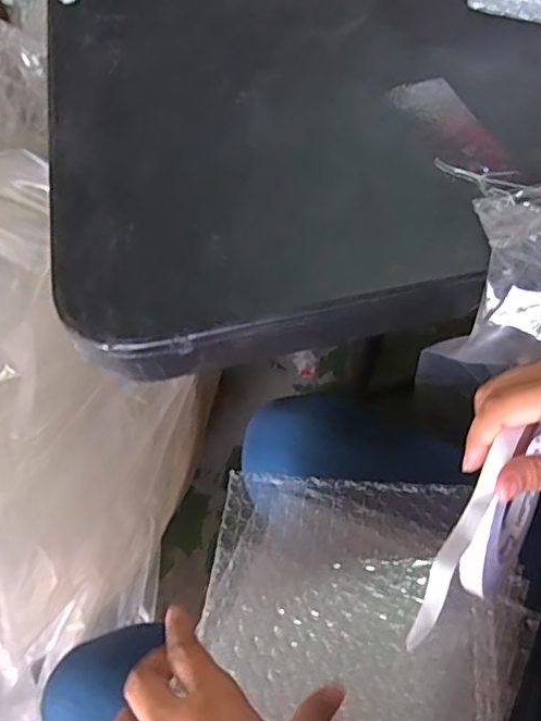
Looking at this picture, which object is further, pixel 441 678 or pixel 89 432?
pixel 89 432

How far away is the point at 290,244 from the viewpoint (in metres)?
0.36

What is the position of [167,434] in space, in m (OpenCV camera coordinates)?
(-0.095, 0.071, 0.639)

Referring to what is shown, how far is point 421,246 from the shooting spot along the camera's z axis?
1.147 ft

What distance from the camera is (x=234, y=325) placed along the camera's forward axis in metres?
0.33

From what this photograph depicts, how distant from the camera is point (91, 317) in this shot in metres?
0.34

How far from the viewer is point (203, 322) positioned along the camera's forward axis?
13.05 inches

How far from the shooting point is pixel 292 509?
1.484ft

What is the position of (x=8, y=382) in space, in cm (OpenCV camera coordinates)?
(-20.8, 1.6, 55.6)

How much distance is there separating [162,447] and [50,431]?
0.370ft

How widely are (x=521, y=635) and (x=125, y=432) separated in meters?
0.38

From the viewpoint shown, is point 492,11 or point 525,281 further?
point 492,11

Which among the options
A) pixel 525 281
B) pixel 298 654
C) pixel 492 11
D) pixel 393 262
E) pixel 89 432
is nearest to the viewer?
pixel 525 281

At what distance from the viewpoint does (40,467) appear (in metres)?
0.55

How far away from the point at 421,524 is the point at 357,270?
202 mm

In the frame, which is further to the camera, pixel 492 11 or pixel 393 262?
pixel 492 11

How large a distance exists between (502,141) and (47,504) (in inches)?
17.93

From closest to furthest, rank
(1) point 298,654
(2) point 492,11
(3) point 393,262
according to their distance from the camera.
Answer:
(3) point 393,262
(1) point 298,654
(2) point 492,11

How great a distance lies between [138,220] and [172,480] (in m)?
0.38

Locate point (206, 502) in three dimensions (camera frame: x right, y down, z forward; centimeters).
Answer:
(-9.3, 22.7, 103.2)

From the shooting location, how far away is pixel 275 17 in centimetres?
46.5

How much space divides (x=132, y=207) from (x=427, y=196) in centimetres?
17.5

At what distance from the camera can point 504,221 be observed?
1.124 ft
